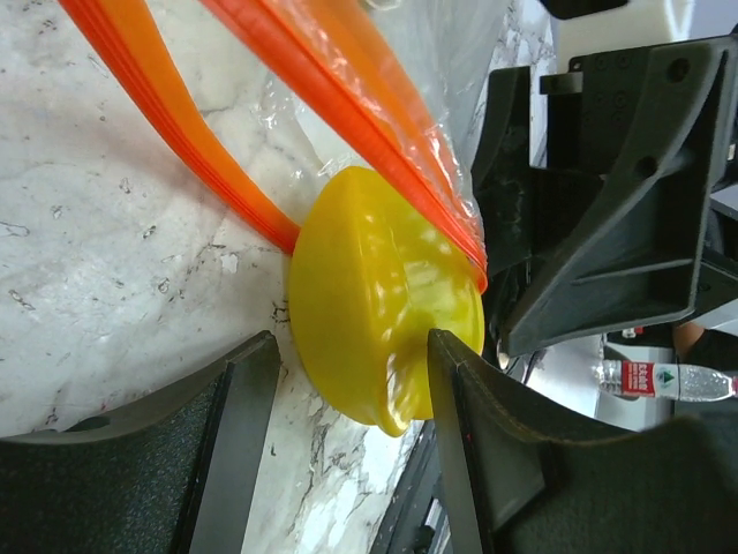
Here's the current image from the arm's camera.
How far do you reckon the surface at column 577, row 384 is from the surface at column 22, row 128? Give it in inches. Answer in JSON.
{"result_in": 27.0}
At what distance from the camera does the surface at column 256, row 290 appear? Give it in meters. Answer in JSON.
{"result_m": 0.148}
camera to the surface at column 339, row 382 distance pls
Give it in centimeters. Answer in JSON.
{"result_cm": 14.9}
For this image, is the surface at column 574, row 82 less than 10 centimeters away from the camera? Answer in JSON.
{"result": false}
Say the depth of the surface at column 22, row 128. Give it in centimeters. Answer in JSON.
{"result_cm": 9.3}
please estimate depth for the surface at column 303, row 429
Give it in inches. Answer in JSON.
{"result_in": 6.6}
